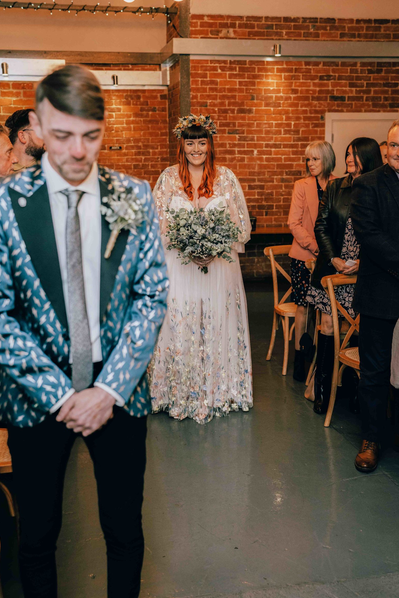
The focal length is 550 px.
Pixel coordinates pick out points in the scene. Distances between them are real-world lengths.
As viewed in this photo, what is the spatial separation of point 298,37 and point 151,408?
724cm

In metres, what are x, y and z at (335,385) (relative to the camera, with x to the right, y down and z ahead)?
(0.87, 0.55, 3.54)

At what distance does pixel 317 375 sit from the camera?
3.87m

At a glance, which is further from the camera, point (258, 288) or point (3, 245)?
point (258, 288)

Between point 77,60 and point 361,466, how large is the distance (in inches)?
294

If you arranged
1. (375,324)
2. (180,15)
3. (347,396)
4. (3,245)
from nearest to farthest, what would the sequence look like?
(3,245) → (375,324) → (347,396) → (180,15)

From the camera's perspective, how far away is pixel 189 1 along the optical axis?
7213 mm

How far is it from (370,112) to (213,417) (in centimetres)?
590

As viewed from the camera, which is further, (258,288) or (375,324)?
(258,288)

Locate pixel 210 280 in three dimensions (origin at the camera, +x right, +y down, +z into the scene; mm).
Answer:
(75, -123, 3723)

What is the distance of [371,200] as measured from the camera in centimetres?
294

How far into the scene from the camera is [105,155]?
8.62 m

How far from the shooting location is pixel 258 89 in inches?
300

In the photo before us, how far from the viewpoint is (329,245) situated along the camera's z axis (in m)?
3.81

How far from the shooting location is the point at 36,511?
4.96ft

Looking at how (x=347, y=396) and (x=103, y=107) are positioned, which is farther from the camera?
(x=347, y=396)

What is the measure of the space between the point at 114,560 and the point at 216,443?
1811 mm

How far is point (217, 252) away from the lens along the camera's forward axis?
3.48 m

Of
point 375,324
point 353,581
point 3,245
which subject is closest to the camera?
point 3,245

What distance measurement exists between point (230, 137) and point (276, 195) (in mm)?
1068

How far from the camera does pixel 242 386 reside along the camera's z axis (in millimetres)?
3852

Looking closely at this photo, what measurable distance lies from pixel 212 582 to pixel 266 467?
3.23 ft

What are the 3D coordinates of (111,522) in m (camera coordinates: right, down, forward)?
(-0.25, 0.63, 1.57)
